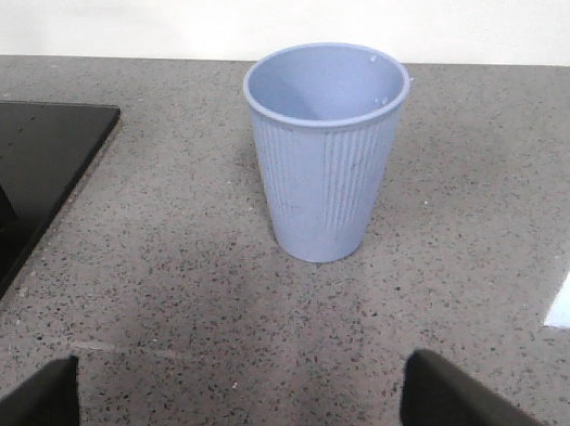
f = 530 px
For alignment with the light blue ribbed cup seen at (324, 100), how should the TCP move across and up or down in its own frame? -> It's 5.0 cm right and 4.2 cm up in the gripper's frame.
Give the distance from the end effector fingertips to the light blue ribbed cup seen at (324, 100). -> I estimate 23.6 cm.
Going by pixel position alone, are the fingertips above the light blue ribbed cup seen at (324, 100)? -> No.
